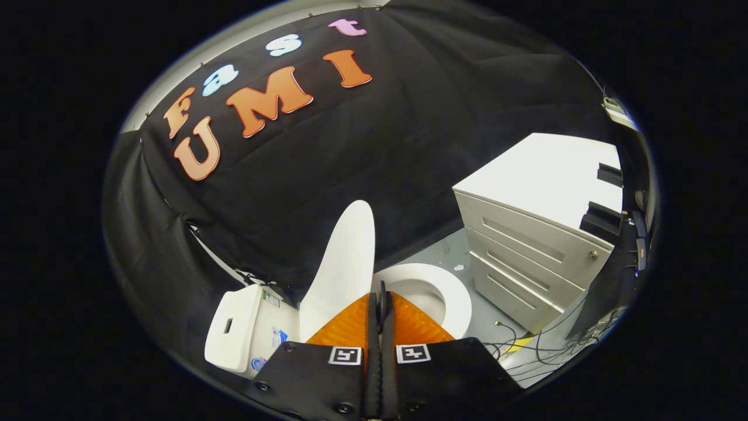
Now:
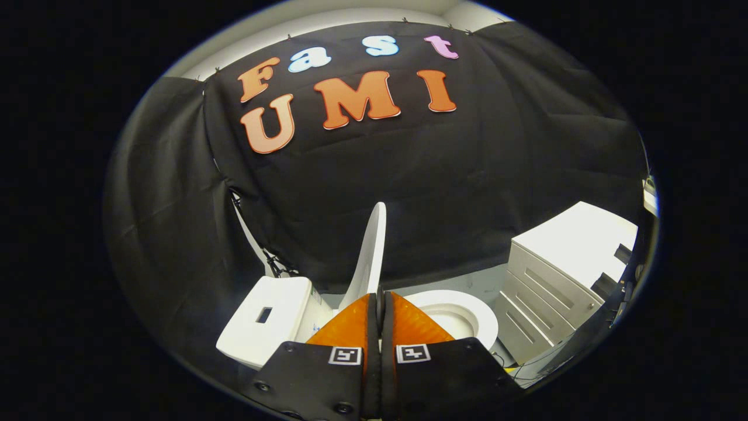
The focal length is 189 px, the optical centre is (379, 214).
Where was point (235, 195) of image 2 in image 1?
[193, 227]
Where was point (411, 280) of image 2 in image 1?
[386, 260]
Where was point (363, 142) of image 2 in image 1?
[284, 138]
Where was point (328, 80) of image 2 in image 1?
[237, 92]
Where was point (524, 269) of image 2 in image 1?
[481, 220]
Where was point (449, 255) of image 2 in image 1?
[414, 228]
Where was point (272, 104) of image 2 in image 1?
[195, 131]
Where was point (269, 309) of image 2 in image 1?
[230, 320]
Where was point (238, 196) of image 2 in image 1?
[195, 227]
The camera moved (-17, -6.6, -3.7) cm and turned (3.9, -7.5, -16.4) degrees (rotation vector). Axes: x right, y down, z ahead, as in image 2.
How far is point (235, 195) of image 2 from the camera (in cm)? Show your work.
Match in image 1: (193, 227)
Lens distortion: too large to triangulate
Depth ~ 107.6 cm
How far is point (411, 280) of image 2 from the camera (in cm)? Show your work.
Match in image 1: (386, 260)
Lens distortion: too large to triangulate
Depth ~ 156.7 cm
